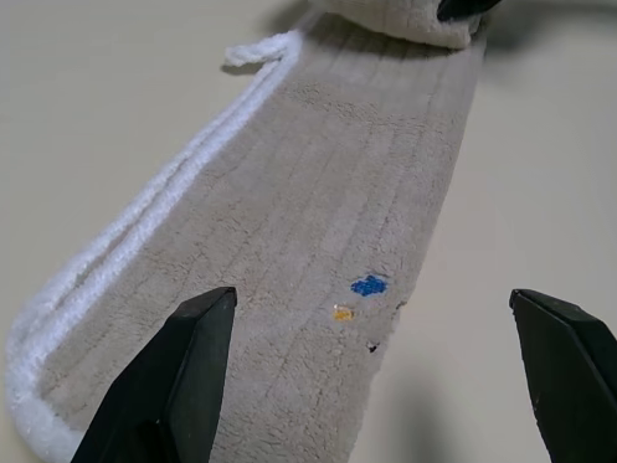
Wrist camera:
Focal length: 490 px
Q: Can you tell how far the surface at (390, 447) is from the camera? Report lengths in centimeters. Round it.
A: 16
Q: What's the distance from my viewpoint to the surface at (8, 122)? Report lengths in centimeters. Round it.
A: 27
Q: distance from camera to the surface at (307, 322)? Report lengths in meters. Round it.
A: 0.18
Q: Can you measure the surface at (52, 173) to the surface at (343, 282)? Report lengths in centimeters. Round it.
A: 15
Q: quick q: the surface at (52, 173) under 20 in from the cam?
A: yes
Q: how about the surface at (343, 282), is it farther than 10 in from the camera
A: no
